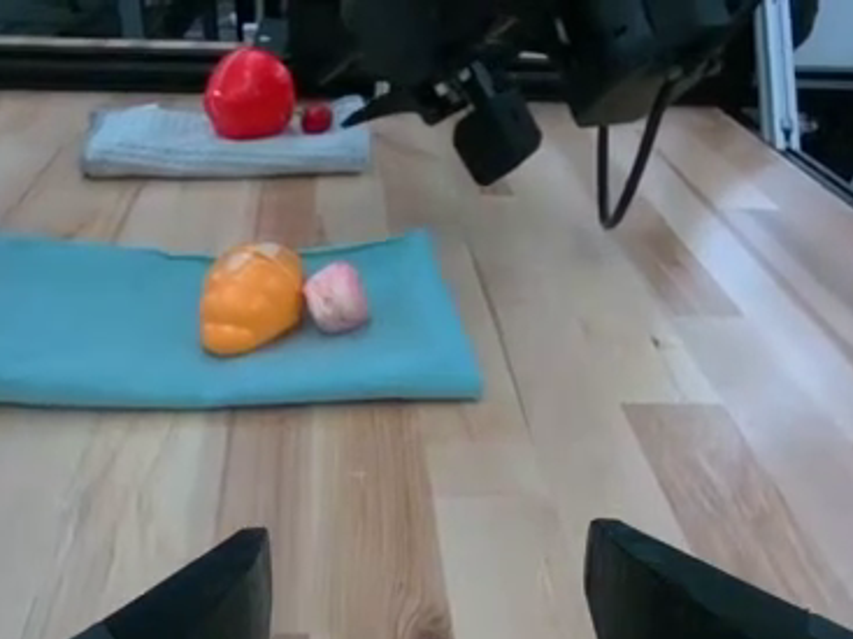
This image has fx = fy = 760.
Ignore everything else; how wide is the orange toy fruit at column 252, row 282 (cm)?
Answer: 4.3 centimetres.
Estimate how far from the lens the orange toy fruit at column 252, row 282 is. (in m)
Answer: 0.324 metres.
